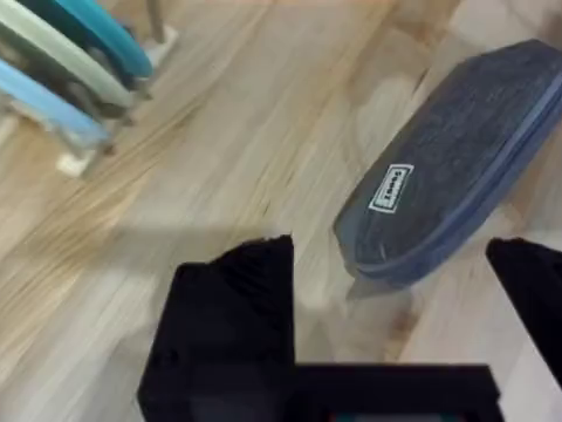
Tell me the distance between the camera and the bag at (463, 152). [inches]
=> 10.8
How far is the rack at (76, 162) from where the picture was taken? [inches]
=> 10.9
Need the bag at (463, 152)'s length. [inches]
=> 8.6
